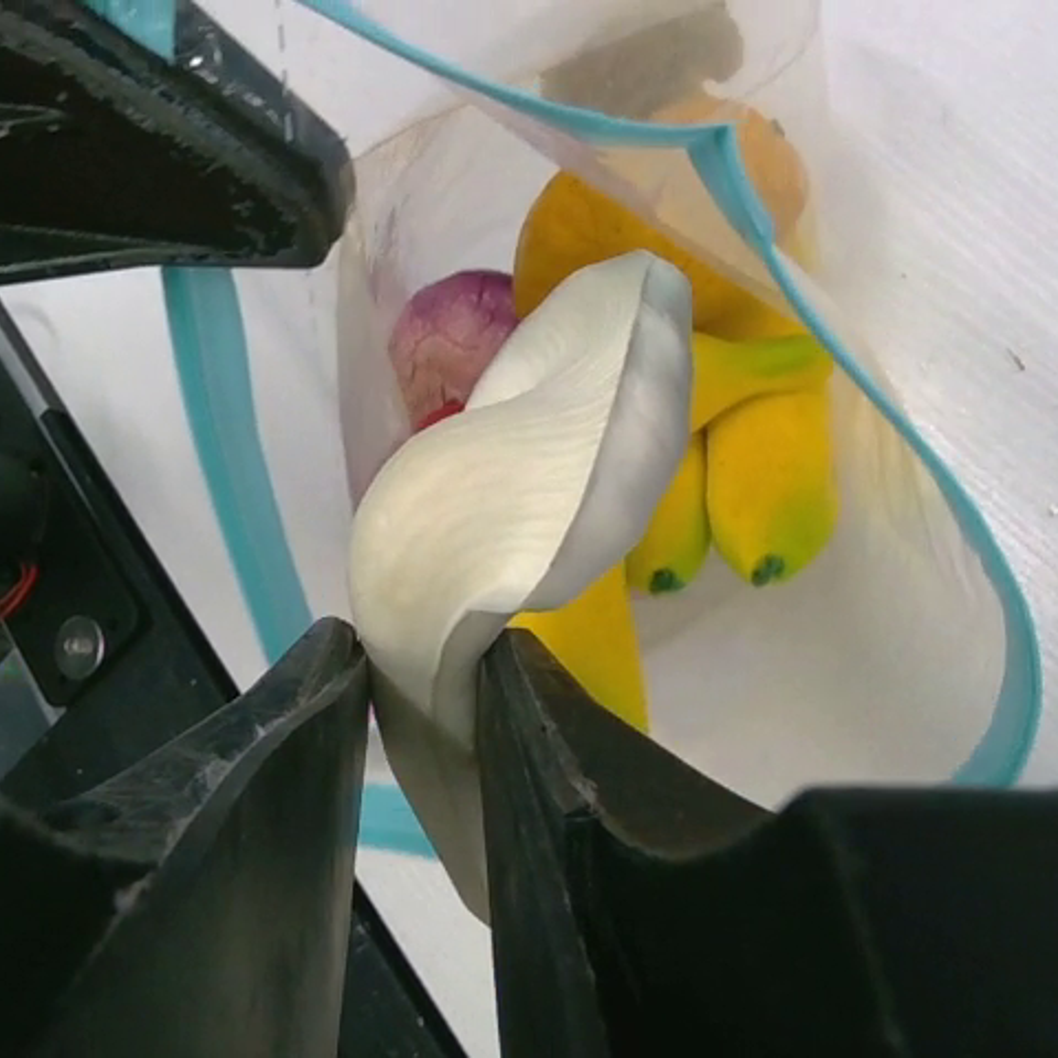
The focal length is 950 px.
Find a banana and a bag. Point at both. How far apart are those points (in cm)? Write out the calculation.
Banana: pixel (772, 501), depth ~ 25.9 cm
Bag: pixel (851, 673), depth ~ 31.3 cm
Difference in the image plane ~ 7.2 cm
Depth difference = 31.3 - 25.9 = 5.4 cm
Total distance = sqrt(difference in the image plane**2 + depth difference**2) = sqrt(7.2**2 + 5.4**2) = 9.0 cm
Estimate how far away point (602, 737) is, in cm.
9.5
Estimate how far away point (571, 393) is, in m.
0.132
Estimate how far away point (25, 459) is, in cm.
47.7
